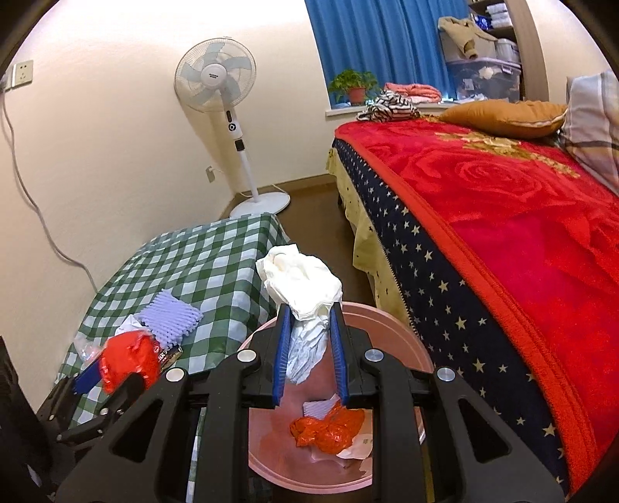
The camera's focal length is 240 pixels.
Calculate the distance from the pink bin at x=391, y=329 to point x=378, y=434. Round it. 26 cm
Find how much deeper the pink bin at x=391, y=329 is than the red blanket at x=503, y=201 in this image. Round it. 9 cm
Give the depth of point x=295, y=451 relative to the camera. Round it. 30 cm
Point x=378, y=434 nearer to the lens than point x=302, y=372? yes
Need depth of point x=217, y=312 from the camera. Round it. 34 cm
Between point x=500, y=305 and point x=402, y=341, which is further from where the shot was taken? point x=402, y=341
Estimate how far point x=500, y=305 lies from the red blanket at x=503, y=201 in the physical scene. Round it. 14 cm
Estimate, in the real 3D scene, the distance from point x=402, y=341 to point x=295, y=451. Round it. 27 cm
